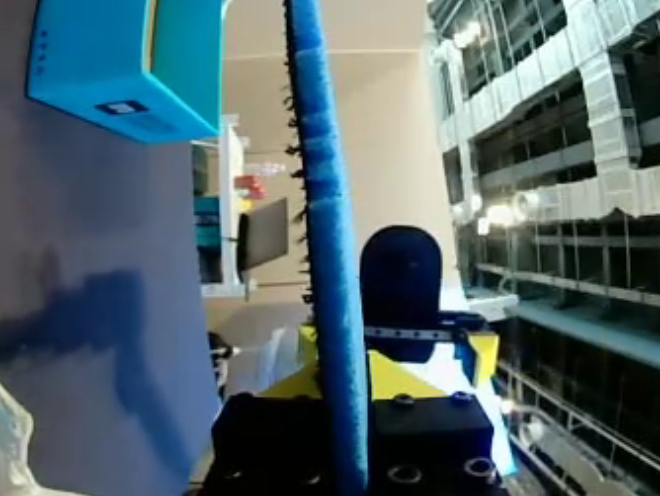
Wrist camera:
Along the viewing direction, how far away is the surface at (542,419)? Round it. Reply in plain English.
It's roughly 6.1 meters from the lens.

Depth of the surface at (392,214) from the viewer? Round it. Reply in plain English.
2.4 meters or so.

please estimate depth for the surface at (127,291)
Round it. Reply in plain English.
Depth: 0.6 meters.

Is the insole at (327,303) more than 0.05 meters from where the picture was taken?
yes

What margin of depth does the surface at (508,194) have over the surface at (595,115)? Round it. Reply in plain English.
It's 2.5 meters deeper.

